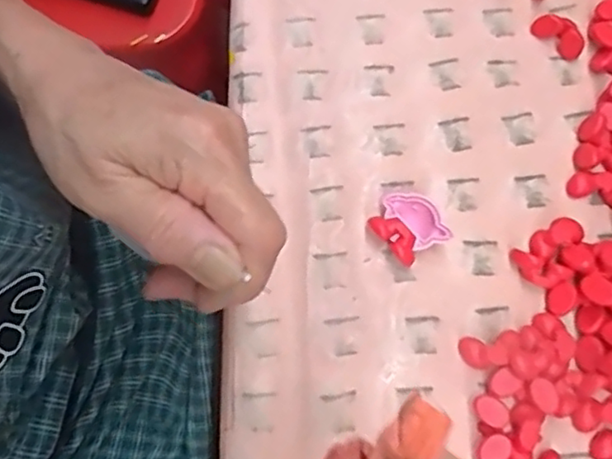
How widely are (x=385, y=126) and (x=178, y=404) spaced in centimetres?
23.2

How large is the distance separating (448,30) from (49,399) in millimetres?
318

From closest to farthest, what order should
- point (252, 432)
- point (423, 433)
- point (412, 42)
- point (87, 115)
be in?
point (423, 433), point (87, 115), point (252, 432), point (412, 42)

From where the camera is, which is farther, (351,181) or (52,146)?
(351,181)

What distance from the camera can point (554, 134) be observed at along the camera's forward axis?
36.8cm

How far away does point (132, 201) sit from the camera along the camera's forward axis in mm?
219

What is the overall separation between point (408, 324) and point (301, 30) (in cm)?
17.9

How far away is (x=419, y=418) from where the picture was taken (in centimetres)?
16.9

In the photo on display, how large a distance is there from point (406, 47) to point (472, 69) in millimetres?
40

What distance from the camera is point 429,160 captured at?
355 mm

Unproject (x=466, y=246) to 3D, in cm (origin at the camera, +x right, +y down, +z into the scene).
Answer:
(8.6, 0.8, 34.9)

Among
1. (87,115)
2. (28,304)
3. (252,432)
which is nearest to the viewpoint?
(87,115)

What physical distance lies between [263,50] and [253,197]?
0.17 metres

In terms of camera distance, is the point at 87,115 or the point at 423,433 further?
the point at 87,115

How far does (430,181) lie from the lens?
352 millimetres

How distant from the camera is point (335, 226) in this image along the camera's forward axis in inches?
13.47

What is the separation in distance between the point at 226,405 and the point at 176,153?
158 millimetres

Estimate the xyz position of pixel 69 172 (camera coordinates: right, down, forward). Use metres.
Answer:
(-0.089, -0.021, 0.226)

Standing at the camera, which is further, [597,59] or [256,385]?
[597,59]

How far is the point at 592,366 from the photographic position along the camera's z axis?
0.34m

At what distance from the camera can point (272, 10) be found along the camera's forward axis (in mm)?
366

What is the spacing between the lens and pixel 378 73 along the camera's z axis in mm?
362

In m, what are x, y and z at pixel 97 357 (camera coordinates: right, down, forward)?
(-0.127, 0.077, 0.375)
